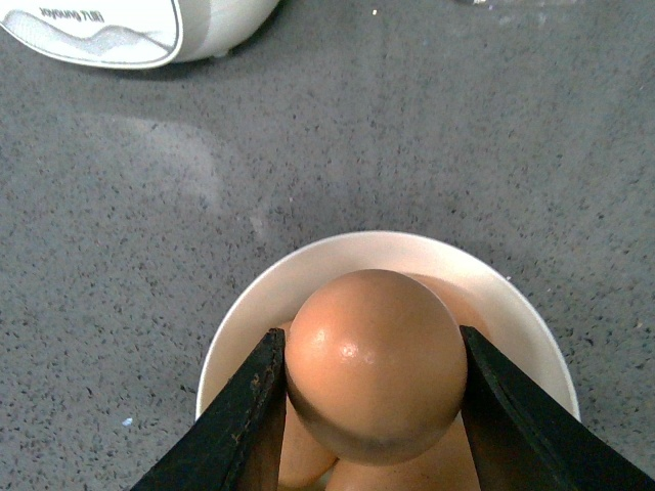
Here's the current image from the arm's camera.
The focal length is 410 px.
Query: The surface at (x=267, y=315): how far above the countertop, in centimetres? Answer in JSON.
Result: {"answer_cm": 4.0}
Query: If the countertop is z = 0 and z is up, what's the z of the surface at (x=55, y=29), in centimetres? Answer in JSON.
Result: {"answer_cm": 4.8}
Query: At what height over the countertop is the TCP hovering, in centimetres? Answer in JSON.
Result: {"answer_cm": 7.9}
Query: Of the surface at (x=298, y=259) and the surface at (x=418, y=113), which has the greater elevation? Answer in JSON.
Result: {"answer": "surface at (x=298, y=259)"}
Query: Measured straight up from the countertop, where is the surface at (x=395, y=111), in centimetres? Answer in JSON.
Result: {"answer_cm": 0.0}
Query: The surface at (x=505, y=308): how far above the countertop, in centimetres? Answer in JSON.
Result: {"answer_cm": 4.4}
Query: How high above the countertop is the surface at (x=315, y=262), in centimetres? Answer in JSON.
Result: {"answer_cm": 4.5}
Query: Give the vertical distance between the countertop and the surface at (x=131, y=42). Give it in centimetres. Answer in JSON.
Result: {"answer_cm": 4.2}
